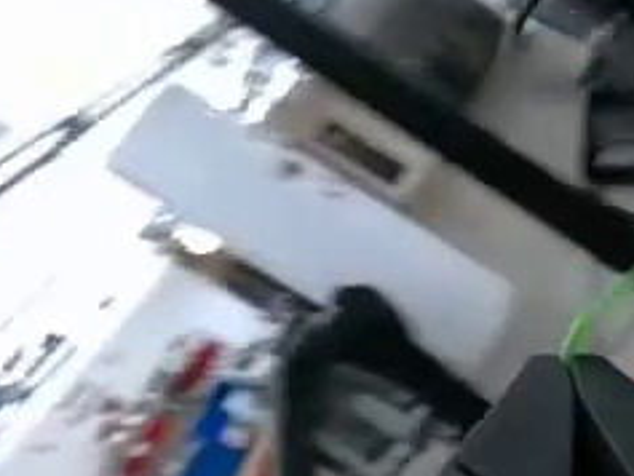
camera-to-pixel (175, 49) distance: 4.69 meters
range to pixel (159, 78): 4.65 meters
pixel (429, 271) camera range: 4.14 meters
